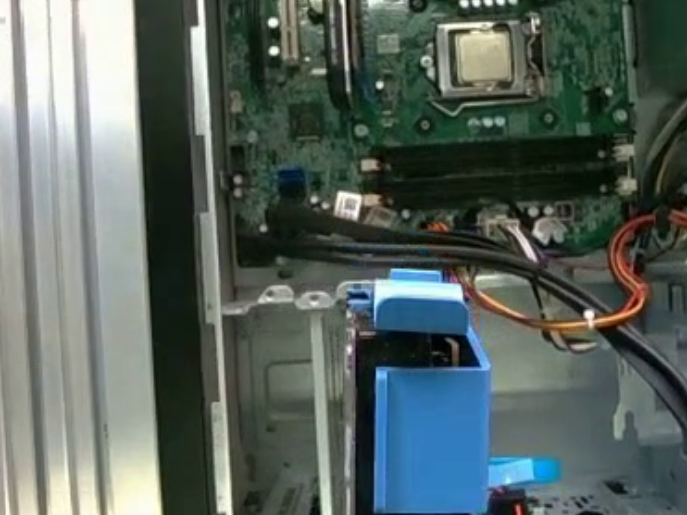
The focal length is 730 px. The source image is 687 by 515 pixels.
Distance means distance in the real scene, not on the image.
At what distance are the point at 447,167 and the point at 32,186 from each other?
262mm

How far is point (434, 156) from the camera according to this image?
43.6 centimetres

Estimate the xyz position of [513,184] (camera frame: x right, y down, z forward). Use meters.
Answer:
(0.101, -0.043, 0.433)

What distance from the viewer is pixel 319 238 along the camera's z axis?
0.381m

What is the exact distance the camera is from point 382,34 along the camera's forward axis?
17.46 inches

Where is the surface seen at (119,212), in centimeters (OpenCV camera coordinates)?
(-14.1, -2.9, 46.6)

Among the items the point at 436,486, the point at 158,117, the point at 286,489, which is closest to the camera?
the point at 436,486

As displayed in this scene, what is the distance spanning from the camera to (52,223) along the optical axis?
0.468 metres

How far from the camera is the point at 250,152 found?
44.5cm

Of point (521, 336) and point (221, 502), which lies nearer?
point (221, 502)

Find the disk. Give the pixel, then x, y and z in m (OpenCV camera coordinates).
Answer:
(430,410), at (0.014, 0.025, 0.120)

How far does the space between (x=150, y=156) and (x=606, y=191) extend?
0.272 metres

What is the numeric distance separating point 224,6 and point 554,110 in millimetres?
210

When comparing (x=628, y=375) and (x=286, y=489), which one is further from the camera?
(x=286, y=489)

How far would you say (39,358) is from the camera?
0.467 meters

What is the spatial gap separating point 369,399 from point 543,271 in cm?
26.4

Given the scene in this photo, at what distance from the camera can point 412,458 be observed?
4.73 inches

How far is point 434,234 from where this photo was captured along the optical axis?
37.6 cm
